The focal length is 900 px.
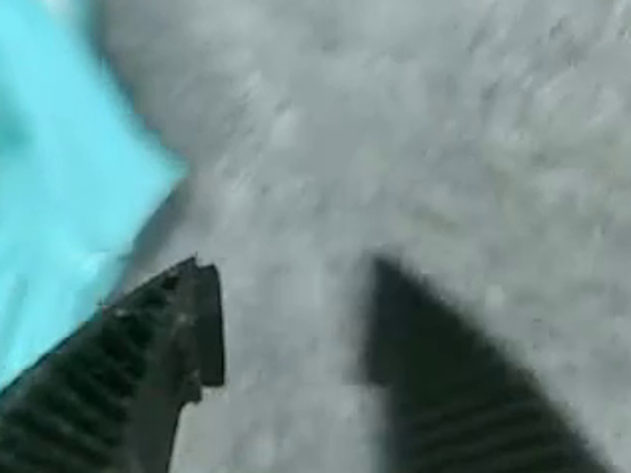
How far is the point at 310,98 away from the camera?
0.154 metres

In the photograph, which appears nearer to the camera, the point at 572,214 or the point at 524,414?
the point at 524,414

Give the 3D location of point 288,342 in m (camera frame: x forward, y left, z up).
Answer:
(0.171, 0.005, -0.020)

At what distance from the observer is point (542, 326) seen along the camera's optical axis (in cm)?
18.2

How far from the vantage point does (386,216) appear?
0.165 metres

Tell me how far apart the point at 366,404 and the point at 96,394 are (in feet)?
0.280

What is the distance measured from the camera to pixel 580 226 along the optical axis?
175 millimetres

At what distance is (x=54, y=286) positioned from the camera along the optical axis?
156 millimetres

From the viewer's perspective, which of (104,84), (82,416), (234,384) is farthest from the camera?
(234,384)

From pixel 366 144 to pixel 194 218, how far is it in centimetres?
3.3

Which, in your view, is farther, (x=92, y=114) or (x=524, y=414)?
(x=92, y=114)

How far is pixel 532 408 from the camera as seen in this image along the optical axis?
4.05 inches

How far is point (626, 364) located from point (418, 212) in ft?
0.191

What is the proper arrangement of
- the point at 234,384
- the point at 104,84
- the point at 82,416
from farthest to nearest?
the point at 234,384, the point at 104,84, the point at 82,416

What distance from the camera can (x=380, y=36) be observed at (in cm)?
15.2

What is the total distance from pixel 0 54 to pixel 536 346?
114mm

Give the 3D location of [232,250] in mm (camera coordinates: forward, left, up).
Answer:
(162, 15, -2)

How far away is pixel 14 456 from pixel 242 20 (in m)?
0.080

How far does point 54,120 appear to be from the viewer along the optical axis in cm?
14.6

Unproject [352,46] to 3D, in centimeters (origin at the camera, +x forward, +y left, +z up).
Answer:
(15.2, -0.6, 3.2)

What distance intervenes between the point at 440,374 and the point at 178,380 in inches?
1.36

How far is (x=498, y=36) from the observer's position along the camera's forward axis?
0.157 metres
